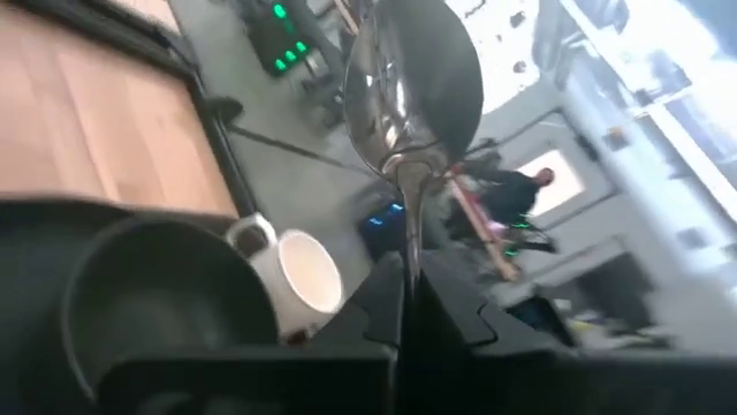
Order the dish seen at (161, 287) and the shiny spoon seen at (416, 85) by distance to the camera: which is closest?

shiny spoon

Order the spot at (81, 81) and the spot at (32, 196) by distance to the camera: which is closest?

spot at (32, 196)

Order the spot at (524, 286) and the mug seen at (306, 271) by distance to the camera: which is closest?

mug seen at (306, 271)

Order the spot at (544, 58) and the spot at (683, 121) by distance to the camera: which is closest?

spot at (683, 121)

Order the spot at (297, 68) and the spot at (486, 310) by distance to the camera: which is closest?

spot at (486, 310)

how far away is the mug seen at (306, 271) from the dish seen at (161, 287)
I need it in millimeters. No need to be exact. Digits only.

127

